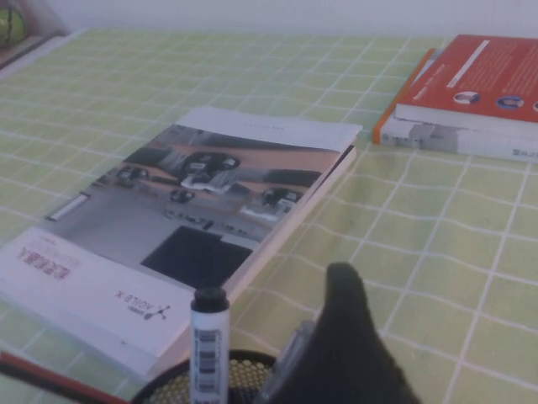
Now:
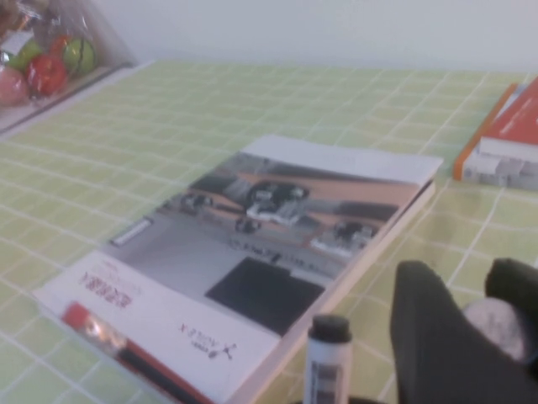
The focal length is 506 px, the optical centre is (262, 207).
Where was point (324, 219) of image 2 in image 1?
[254, 187]
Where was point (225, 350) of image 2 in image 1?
[160, 311]
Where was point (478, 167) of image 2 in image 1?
[394, 132]
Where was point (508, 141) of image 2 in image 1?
[420, 107]
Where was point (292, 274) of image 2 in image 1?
[222, 240]
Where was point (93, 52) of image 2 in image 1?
[23, 21]
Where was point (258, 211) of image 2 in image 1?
[192, 182]
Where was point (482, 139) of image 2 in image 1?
[398, 105]
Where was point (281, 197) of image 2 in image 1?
[213, 167]
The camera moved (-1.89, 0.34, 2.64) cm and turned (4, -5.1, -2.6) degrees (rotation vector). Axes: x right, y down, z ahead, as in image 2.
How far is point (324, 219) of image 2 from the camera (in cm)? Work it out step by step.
Same point in image 1: (254, 187)
Lens distortion: small
Corrected for the turn = (254, 187) rotated by (-4, 5.1, 2.6) degrees = (299, 223)
Parallax in x = 299 − 324 = -25 px
Pixels from centre = 299 − 262 = 37 px
Depth = (focal length × move right − pixels from centre × move ahead) ÷ parallax = (506 × (-1.89) − 37 × 2.64) ÷ (-25) = (-956.34 − 97.68) ÷ (-25) = -1054.02 ÷ (-25) = 42.2 cm
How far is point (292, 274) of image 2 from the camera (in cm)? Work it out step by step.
Same point in image 1: (222, 240)
Lens distortion: small
Corrected for the turn = (222, 240) rotated by (-4, 5.1, 2.6) degrees = (265, 275)
Parallax in x = 265 − 292 = -27 px
Pixels from centre = 265 − 262 = 3 px
Depth = (focal length × move right − pixels from centre × move ahead) ÷ parallax = (506 × (-1.89) − 3 × 2.64) ÷ (-27) = (-956.34 − 7.92) ÷ (-27) = -964.26 ÷ (-27) = 35.7 cm
